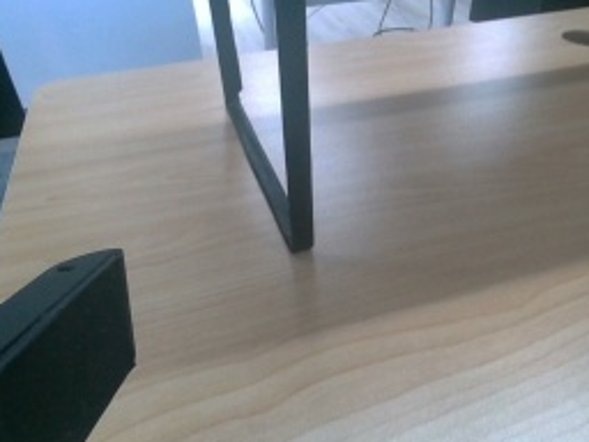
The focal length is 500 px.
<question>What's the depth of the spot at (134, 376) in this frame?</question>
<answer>~21.7 cm</answer>
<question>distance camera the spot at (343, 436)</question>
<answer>~19.0 cm</answer>
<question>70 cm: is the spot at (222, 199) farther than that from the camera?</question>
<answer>no</answer>
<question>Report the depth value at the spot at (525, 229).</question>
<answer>~27.9 cm</answer>
